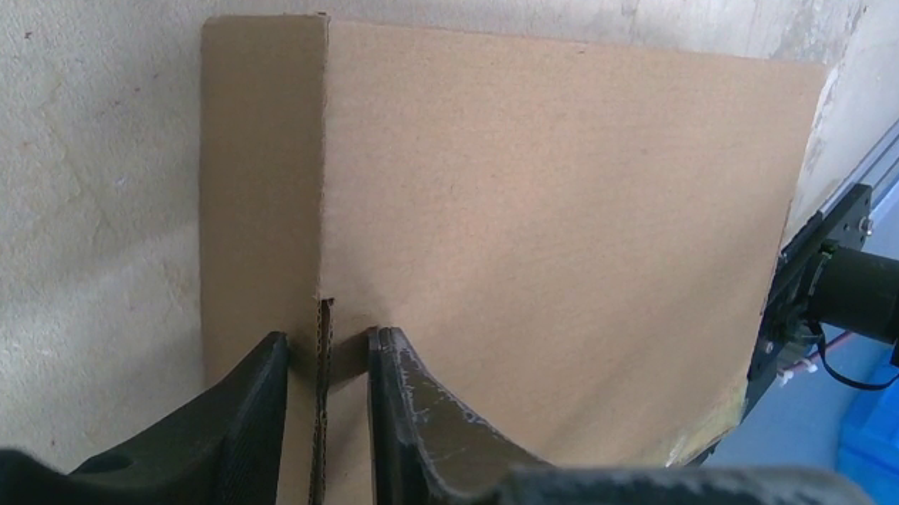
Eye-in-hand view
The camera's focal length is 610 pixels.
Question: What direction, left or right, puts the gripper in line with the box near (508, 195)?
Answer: right

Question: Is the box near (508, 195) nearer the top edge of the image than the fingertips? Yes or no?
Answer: yes

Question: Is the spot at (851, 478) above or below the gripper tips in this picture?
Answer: below

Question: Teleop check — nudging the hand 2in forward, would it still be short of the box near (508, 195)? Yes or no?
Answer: no

